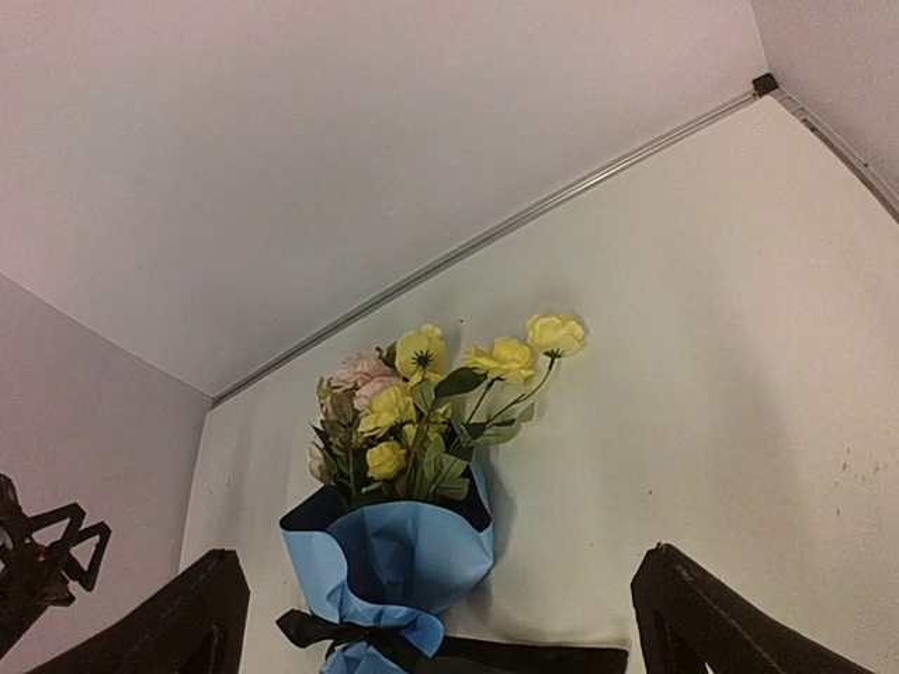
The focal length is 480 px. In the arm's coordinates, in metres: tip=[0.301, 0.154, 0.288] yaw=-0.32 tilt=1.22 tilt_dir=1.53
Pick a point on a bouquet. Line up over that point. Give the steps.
Bouquet: pixel (391, 541)
Going straight down, the gripper lands at: (691, 607)
Gap right in the image ≈ -0.234 m
Gap up in the image ≈ 0.090 m
Image right, in the arm's axes = (cos(yaw), sin(yaw)) = (cos(-0.32), sin(-0.32)) = (0.949, -0.315)
Image up, in the arm's axes = (-sin(yaw), cos(yaw)) = (0.315, 0.949)
Move = gap right * image right + gap up * image up = -0.234 * (0.949, -0.315) + 0.090 * (0.315, 0.949) = (-0.194, 0.159) m
Target = tip + move = (0.301, 0.154) + (-0.194, 0.159) = (0.107, 0.313) m
Distance to move = sqrt((-0.194)^2 + 0.159^2) = 0.251 m
Lined up before moving (within 0.02 m)? 0.251 >= 0.02, so no
